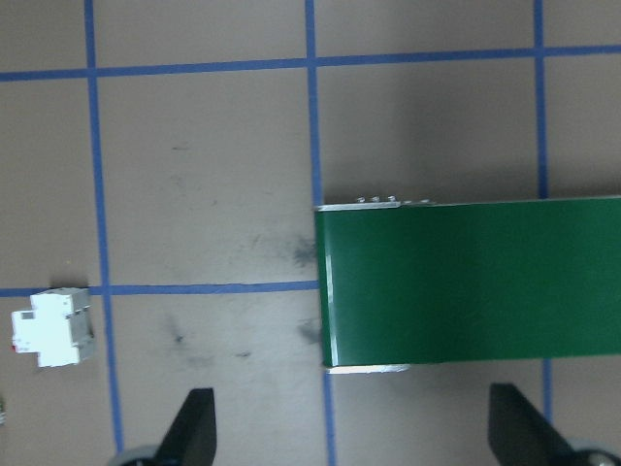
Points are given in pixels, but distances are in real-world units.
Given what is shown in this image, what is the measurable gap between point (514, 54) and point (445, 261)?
0.242 meters

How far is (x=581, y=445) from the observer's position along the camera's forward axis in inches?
19.38

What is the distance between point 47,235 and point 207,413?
456 millimetres

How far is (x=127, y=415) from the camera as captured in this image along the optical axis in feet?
1.664

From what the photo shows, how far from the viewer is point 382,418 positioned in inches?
19.67

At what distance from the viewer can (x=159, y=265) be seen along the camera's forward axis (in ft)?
1.633

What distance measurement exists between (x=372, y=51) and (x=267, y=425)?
0.426m

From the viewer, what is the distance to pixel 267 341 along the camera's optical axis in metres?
0.498

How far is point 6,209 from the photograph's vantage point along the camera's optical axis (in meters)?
0.500

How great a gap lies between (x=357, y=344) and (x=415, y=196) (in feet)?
0.566

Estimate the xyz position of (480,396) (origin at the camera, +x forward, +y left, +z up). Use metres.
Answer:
(0.496, -0.182, -0.184)

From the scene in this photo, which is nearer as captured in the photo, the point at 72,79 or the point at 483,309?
the point at 483,309

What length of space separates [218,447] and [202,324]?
0.141 metres

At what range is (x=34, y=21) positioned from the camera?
0.488 metres

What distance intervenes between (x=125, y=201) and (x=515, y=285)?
1.349 feet

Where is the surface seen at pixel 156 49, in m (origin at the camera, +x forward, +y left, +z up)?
(0.486, 0.173, 0.195)

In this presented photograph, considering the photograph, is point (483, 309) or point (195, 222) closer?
point (483, 309)

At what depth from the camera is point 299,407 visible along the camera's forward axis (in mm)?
501

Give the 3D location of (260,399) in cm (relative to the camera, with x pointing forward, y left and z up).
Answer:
(50.2, 6.2, -18.9)

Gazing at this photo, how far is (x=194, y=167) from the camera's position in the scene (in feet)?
1.612

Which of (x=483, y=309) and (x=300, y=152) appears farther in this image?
(x=300, y=152)
